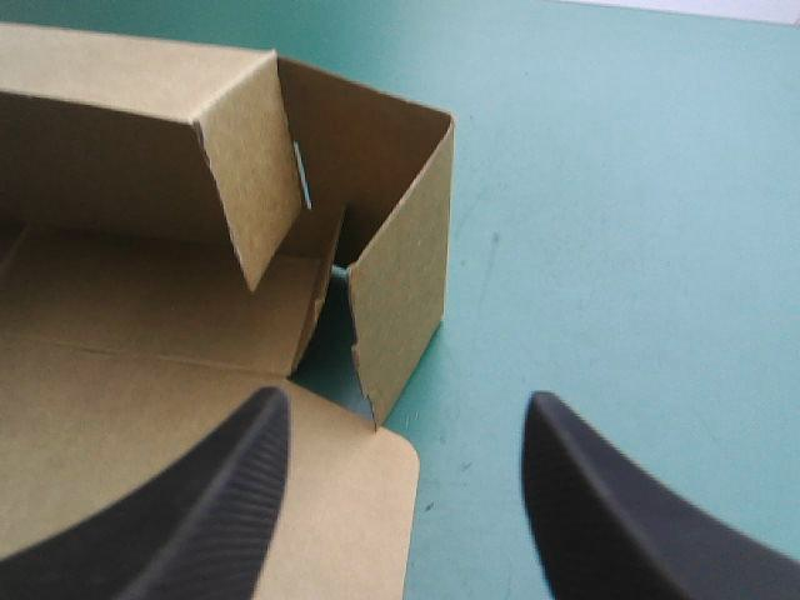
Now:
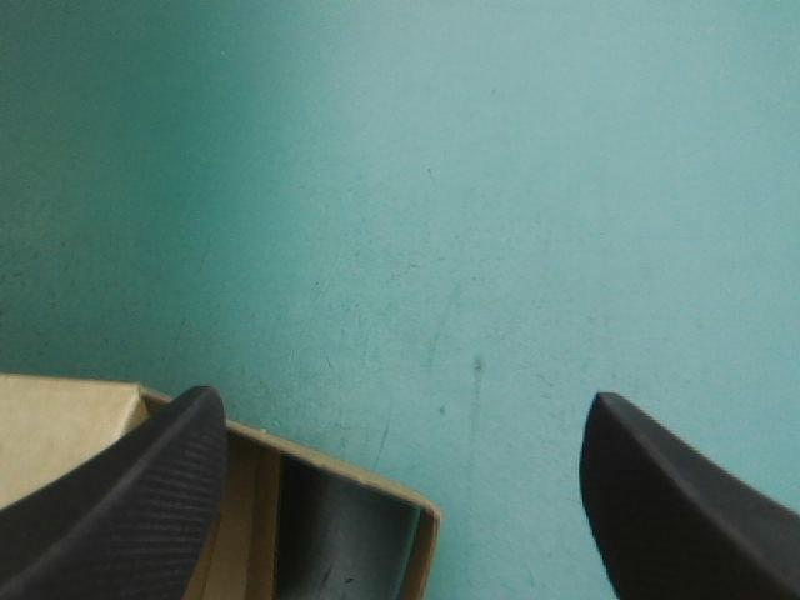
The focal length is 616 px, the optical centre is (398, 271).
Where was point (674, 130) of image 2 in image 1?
[665, 112]
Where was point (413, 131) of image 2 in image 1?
[459, 96]
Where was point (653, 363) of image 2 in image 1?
[639, 249]
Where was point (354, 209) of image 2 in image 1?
hidden
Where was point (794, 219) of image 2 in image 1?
[763, 172]
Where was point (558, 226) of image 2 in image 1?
[568, 160]
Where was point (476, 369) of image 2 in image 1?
[494, 240]
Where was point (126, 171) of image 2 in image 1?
hidden
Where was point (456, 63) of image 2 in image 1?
[497, 61]
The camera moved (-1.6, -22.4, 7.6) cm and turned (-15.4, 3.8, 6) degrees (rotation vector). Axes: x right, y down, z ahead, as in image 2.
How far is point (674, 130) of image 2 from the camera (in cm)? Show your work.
Same point in image 1: (665, 112)
Lens distortion: small
Corrected for the turn = (665, 112) rotated by (15.4, -3.8, -6) degrees = (618, -104)
Disparity in y = -104 - 130 = -234 px
Pixels from centre = -104 - 271 = -375 px
Depth = (focal length * move down - pixels from centre * move ahead) / disparity = (616 * (-22.4) - (-375) * 7.6) / (-234) = (-13798.4 - (-2850)) / (-234) = -10948.4 / (-234) = 46.8 cm
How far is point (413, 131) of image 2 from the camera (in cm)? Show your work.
Same point in image 1: (459, 96)
Lens distortion: small
Corrected for the turn = (459, 96) rotated by (15.4, -3.8, -6) degrees = (393, -106)
Disparity in y = -106 - 131 = -237 px
Pixels from centre = -106 - 271 = -377 px
Depth = (focal length * move down - pixels from centre * move ahead) / disparity = (616 * (-22.4) - (-377) * 7.6) / (-237) = (-13798.4 - (-2865.2)) / (-237) = -10933.2 / (-237) = 46.1 cm
